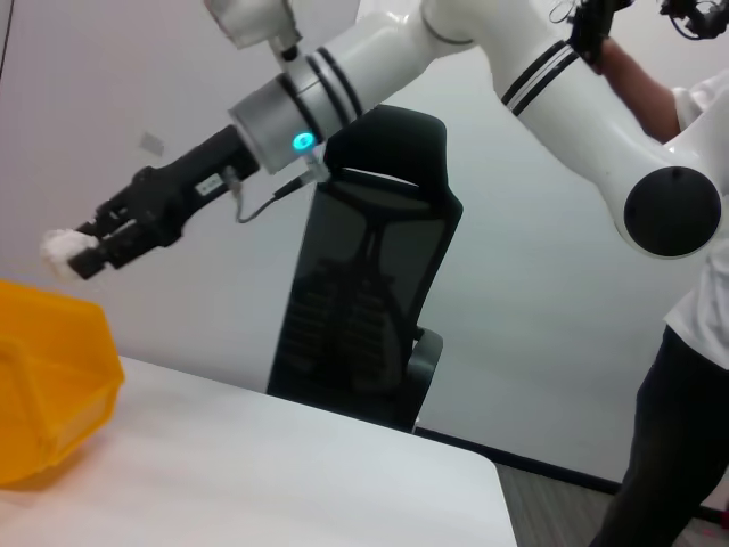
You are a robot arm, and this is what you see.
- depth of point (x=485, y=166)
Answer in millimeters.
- About 2643 millimeters.
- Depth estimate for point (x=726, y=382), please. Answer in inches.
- 54.3 inches.
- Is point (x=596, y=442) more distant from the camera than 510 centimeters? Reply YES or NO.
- NO
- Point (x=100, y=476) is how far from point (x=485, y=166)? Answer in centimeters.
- ~226.3 centimeters
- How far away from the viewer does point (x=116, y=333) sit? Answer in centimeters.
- Roughly 88.8 centimeters from the viewpoint.
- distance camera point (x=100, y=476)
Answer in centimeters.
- The depth is 57.0 centimeters.
